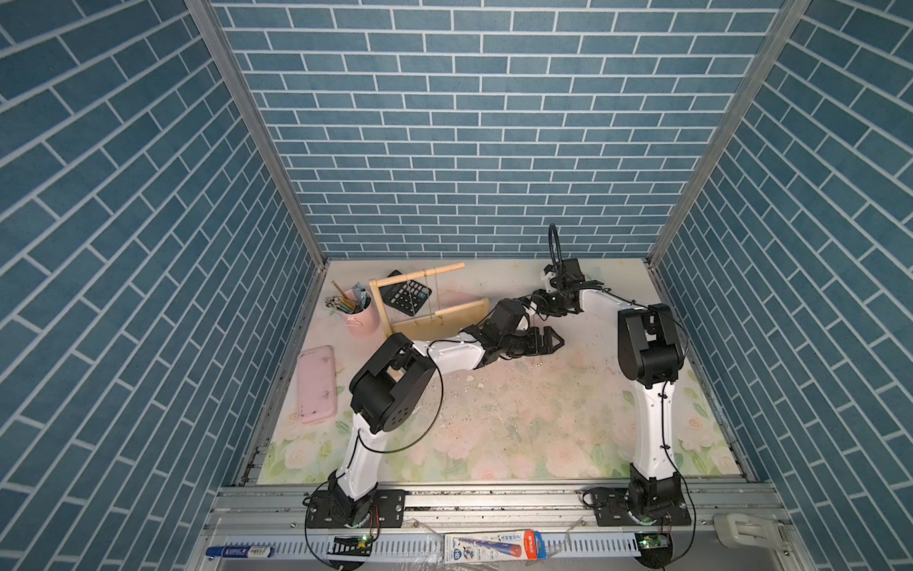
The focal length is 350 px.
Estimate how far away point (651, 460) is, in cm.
64.8
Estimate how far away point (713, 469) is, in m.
0.812
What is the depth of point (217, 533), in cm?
72.8
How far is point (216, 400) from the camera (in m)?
0.763
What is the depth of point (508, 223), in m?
1.152
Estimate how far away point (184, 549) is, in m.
0.679
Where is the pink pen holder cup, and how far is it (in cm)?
(365, 322), 98.1 cm
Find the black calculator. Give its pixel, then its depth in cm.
(408, 298), 109.6 cm
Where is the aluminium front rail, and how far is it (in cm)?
(280, 528), 74.1 cm
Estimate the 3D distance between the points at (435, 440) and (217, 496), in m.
0.486
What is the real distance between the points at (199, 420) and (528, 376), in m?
0.753
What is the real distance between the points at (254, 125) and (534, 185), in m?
0.756
